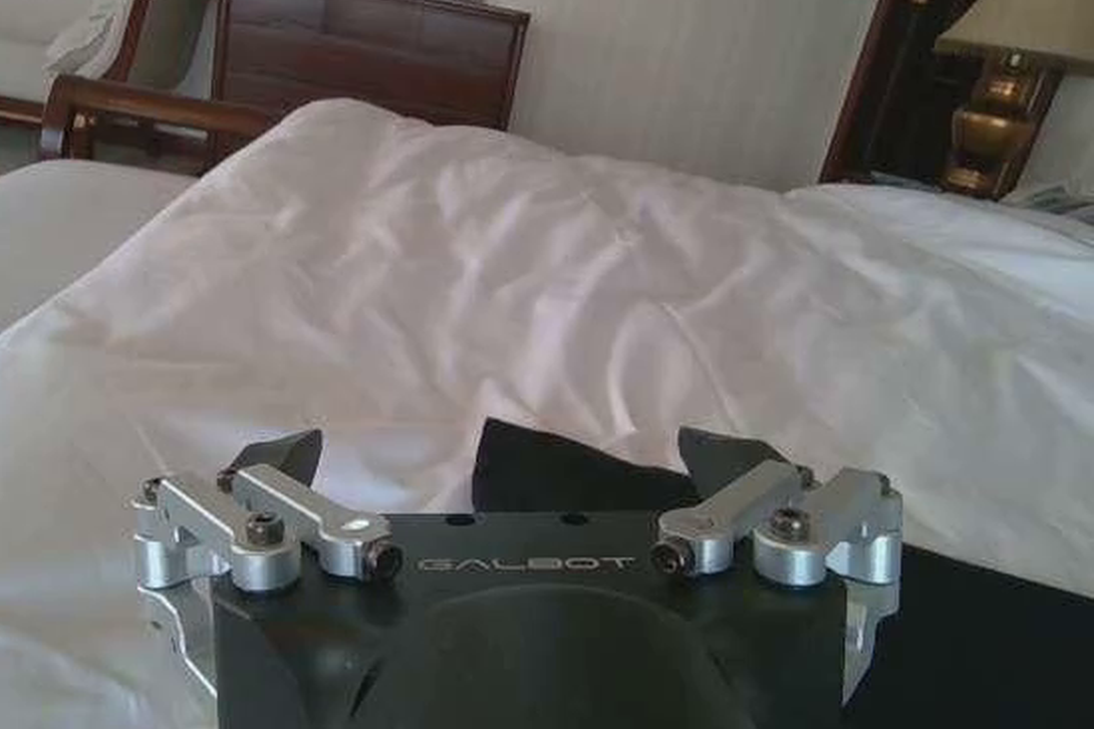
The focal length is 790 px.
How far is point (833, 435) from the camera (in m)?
0.558
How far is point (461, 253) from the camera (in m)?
0.783
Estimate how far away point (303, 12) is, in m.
2.909
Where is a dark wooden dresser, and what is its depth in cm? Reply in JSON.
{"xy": [303, 34], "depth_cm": 293.2}
